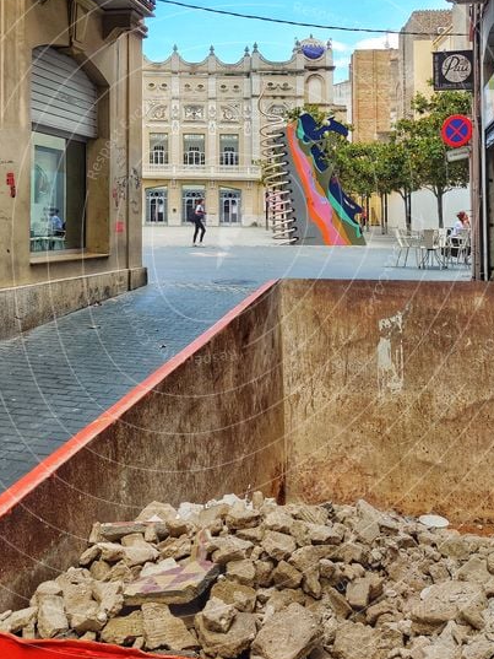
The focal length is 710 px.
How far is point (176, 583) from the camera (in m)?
2.518
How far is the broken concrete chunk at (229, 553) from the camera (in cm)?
290.4
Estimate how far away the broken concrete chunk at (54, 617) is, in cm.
222.5
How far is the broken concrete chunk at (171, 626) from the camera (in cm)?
232.4
